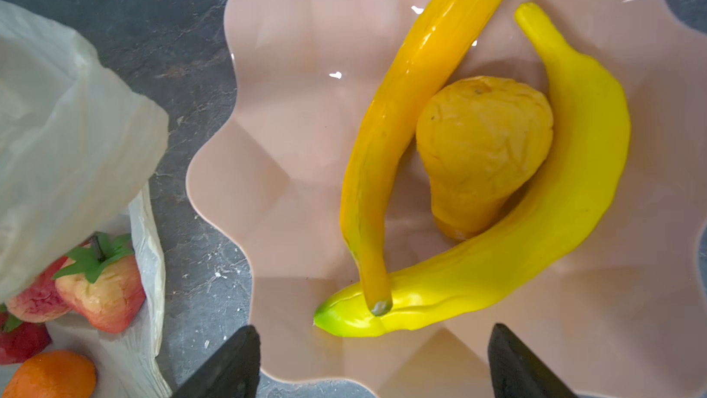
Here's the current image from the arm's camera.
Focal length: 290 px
Input: Would a rule saying the gripper must be to the left of the long yellow toy banana at (x=468, y=277), in the camera's view, be satisfied?
Output: yes
Input: Taking max over x of the image's centre point and the long yellow toy banana at (x=468, y=277), which would be picked, the centre or the object?
Output: the object
Input: In a 180-degree rotated copy of this photo, is the gripper to the right of the lumpy yellow fruit at (x=485, y=122)?
Output: yes
Input: Looking through the wrist camera, on which side of the gripper would you find the lumpy yellow fruit at (x=485, y=122): left or right?
Output: right
